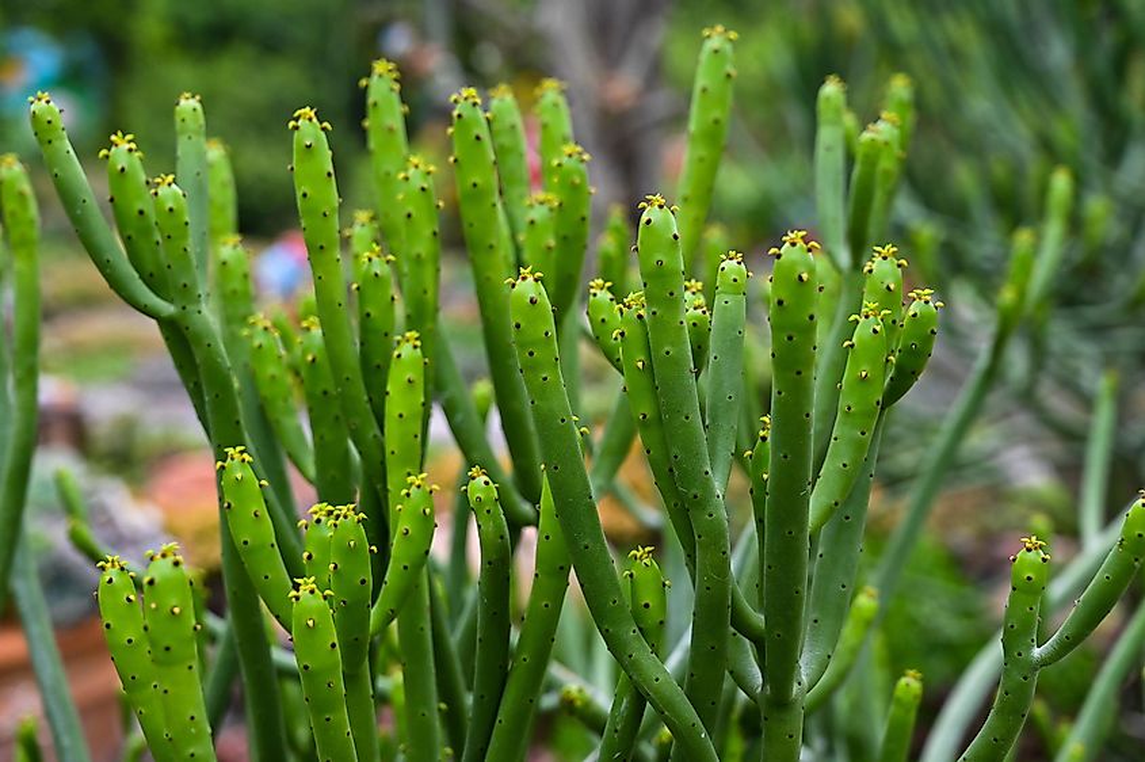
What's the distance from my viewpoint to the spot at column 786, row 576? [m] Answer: 0.789 m.
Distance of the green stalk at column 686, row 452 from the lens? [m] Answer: 0.784 m.
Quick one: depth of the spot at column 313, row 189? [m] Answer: 0.824 m.
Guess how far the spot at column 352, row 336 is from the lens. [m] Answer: 0.834 m.
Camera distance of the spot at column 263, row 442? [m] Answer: 0.854 m.
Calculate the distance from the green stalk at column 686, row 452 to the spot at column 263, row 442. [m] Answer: 0.191 m.
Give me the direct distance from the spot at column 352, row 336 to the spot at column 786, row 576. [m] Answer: 0.207 m.
